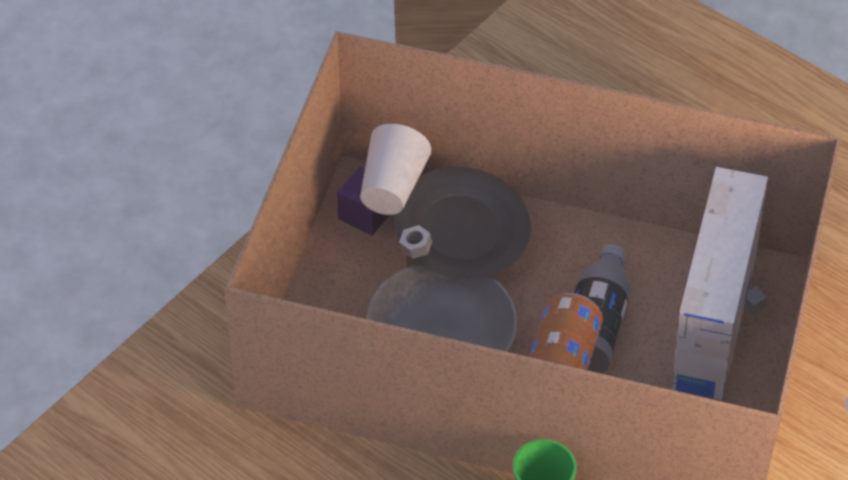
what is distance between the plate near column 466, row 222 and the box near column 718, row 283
0.34 meters
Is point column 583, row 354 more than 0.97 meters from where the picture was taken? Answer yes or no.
yes
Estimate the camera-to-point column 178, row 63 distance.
4.13 meters
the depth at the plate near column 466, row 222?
2.59 meters
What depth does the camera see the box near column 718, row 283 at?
2.39 meters
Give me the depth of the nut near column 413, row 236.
2.55 meters
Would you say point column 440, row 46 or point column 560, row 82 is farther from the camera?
point column 440, row 46
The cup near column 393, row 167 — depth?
2.55 meters
